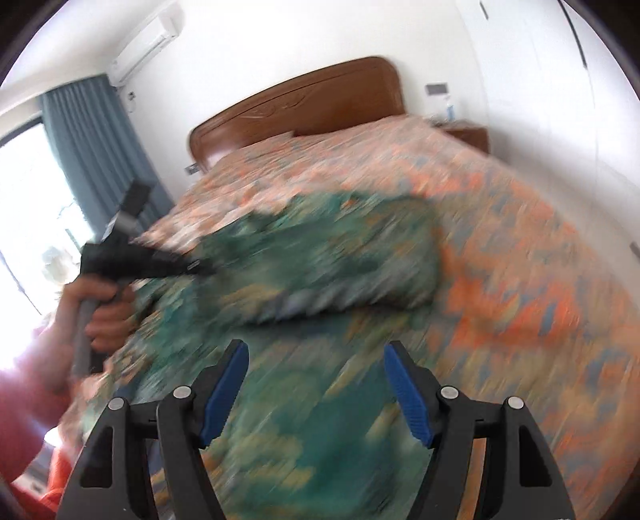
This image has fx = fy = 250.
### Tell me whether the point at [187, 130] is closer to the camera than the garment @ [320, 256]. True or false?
false

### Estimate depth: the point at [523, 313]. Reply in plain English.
Depth: 18.3 cm.

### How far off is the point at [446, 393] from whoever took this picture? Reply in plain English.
The depth is 7.0 cm.

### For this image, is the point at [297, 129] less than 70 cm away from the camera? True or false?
false

